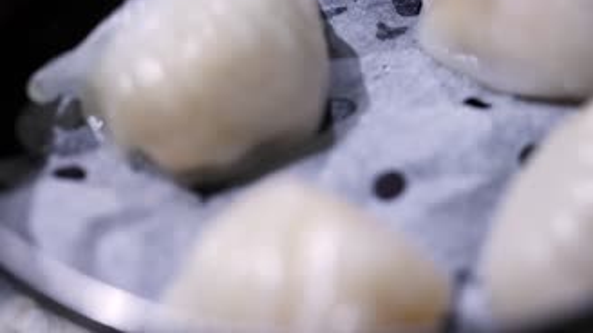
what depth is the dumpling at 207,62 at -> 0.319m
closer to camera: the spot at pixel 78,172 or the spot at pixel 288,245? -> The spot at pixel 288,245
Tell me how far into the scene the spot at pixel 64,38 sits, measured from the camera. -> 0.366m
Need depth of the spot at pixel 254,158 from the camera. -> 0.332m
